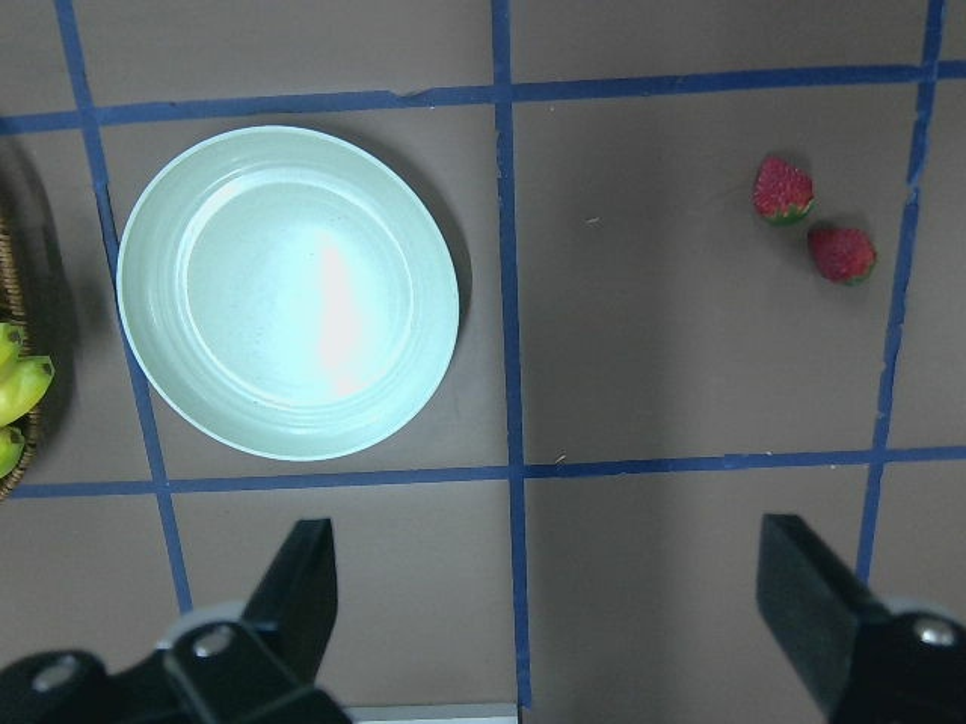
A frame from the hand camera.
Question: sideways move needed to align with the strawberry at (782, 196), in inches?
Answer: My estimate is 5.6 inches right.

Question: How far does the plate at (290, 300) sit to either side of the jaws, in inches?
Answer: About 5.6 inches left.

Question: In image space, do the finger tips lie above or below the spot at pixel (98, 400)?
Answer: In the frame, the finger tips are below the spot at pixel (98, 400).

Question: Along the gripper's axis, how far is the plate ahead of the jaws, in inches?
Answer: 10.9 inches from the fingertips.

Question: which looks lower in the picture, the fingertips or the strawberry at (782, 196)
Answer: In the picture, the fingertips appear lower than the strawberry at (782, 196).

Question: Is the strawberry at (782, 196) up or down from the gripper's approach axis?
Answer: It's up in the gripper's frame.

